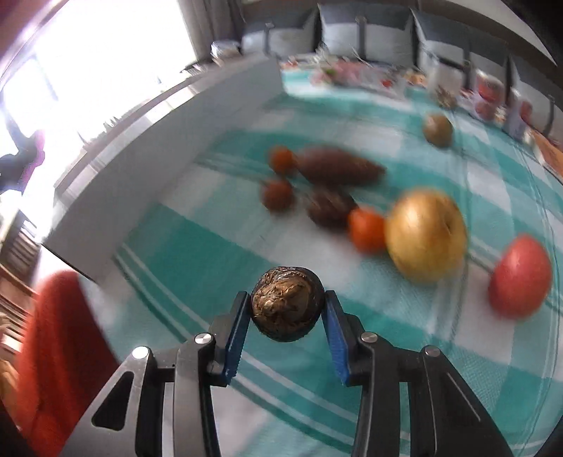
Between the kiwi seen at (437, 129) and the dark round fruit seen at (329, 207), the object deeper in the scene is the kiwi.
The depth of the yellow apple seen at (425, 233) is 109 millimetres.
Along the camera's viewing axis, the teal checked cloth seen at (197, 246) is 196 millimetres out.
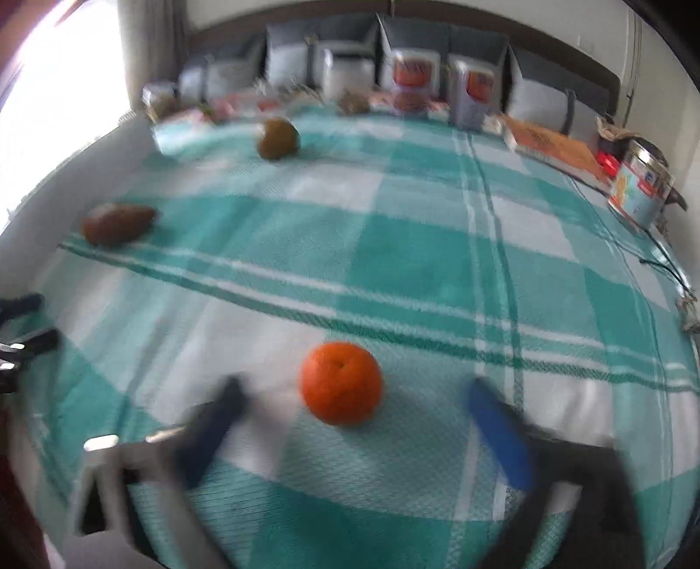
Between the spot at (237, 104) and the cloth seen at (416, 245), the object deeper in the scene is the spot at (237, 104).
The depth of the spot at (470, 250) is 170 millimetres.
Along the camera's viewing axis, the spot at (304, 310) is 140 millimetres out.
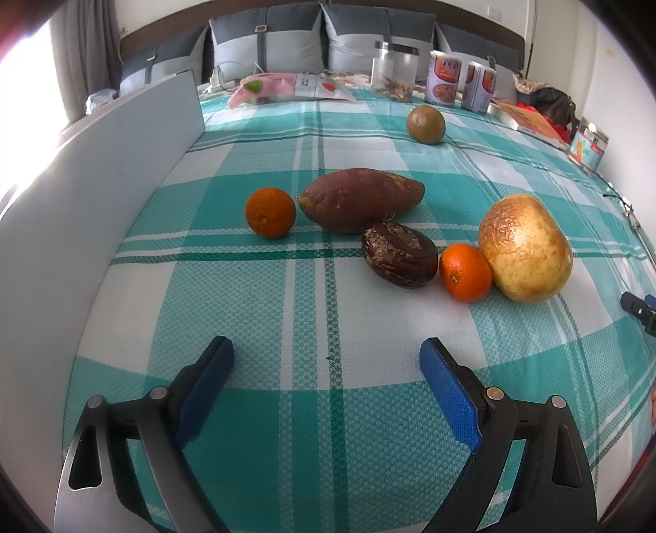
Between the yellow pear seen at (525, 248) and the sweet potato seen at (361, 199), the object deeper in the scene is the sweet potato.
The depth of the green-brown fruit seen at (425, 124) is 236 millimetres.
Along the camera's viewing axis, the spot at (273, 180) is 201 millimetres out.
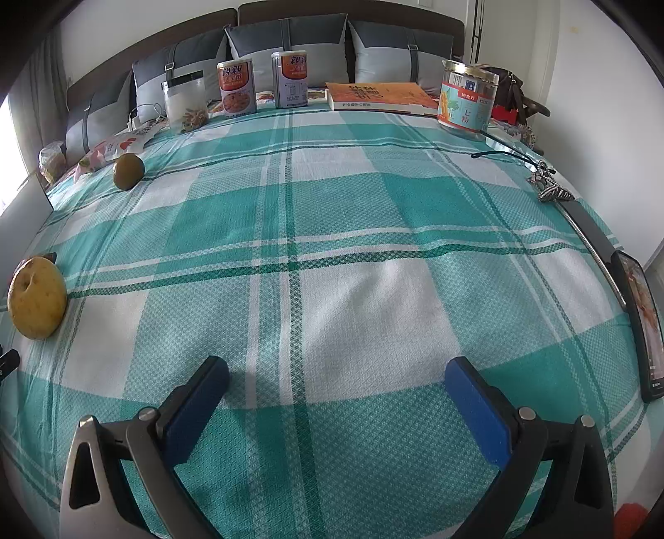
Between the jar seen at (186, 107) and the tin seen at (467, 102), the object deeper in the scene is the jar.
The depth of the spot at (532, 149) is 801 millimetres.
Along the camera's viewing axis, the spot at (277, 287) is 139 millimetres out.
